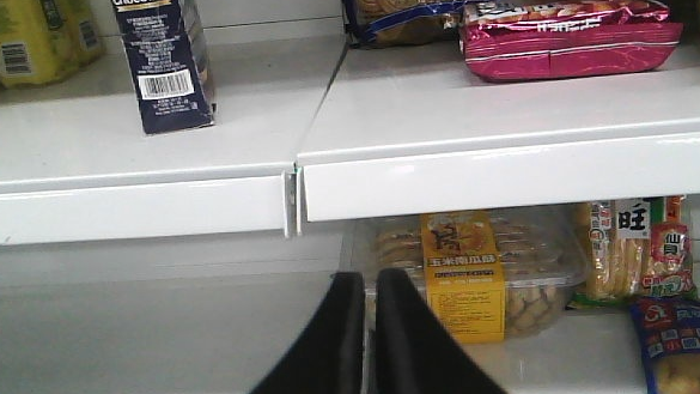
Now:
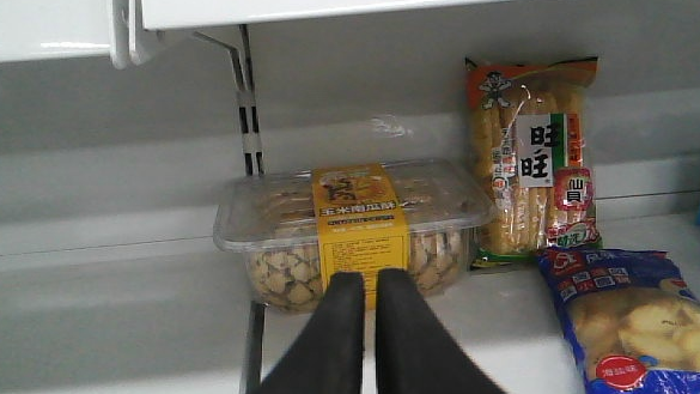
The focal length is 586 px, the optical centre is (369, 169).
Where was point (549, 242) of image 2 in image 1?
[644, 289]
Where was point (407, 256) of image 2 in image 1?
[505, 305]
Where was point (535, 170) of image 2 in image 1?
[633, 223]
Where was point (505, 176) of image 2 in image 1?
[602, 229]
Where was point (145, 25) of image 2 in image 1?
[309, 218]
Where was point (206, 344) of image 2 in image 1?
hidden
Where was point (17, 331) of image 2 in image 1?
[187, 338]
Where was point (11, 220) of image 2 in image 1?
[177, 241]
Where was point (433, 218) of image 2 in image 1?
[530, 275]
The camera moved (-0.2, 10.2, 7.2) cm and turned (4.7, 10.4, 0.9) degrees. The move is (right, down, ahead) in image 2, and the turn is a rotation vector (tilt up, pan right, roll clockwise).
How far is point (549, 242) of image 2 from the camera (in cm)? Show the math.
Same point in image 1: (644, 289)
Lens distortion: small
Without the rotation = (644, 289) rotated by (-4.7, -10.4, -0.9) degrees = (529, 327)
Shift in y = 327 - 242 = 85 px
Pixels from centre = 327 - 169 = 158 px
Depth = (focal length * move down - pixels from centre * move ahead) / shift = (586 * 10.2 - 158 * 7.2) / 85 = (5977.2 - 1137.6) / 85 = 4839.6 / 85 = 56.9 cm
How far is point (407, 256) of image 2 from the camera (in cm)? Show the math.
Same point in image 1: (505, 305)
Lens distortion: small
Without the rotation = (505, 305) rotated by (-4.7, -10.4, -0.9) degrees = (400, 351)
Shift in y = 351 - 256 = 95 px
Pixels from centre = 351 - 169 = 182 px
Depth = (focal length * move down - pixels from centre * move ahead) / shift = (586 * 10.2 - 182 * 7.2) / 95 = (5977.2 - 1310.4) / 95 = 4666.8 / 95 = 49.1 cm
